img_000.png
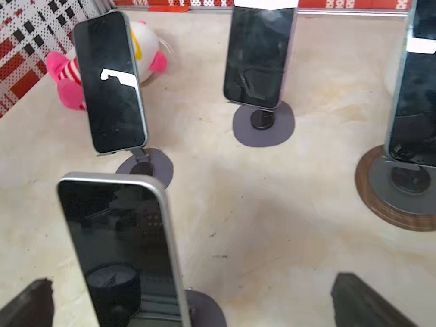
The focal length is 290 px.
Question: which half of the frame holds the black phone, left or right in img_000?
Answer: left

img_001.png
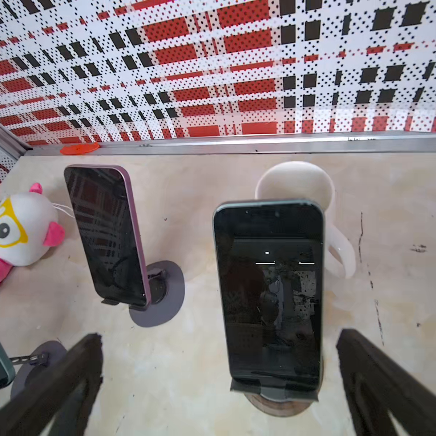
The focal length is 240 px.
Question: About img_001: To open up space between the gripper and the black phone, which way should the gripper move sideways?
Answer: right

